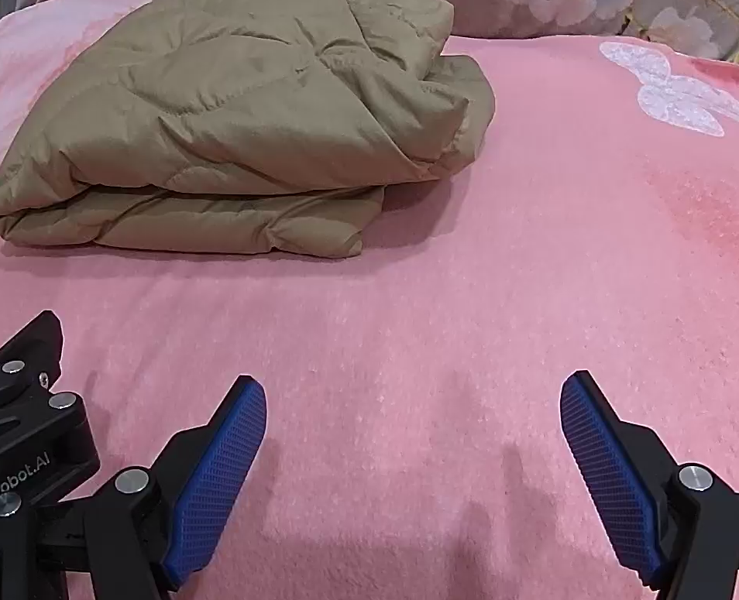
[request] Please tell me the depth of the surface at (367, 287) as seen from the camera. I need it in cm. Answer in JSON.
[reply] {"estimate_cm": 21.8}
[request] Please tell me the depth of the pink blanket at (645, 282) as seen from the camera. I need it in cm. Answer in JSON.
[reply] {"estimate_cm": 21.7}
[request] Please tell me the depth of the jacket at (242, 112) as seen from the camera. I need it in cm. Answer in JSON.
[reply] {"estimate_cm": 18.5}
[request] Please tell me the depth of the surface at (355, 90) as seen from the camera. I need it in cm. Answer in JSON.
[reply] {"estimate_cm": 19.3}
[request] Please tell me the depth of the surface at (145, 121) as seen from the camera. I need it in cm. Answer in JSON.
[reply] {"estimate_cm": 18.4}
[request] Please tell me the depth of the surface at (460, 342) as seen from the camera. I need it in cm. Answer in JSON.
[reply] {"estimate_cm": 19.3}
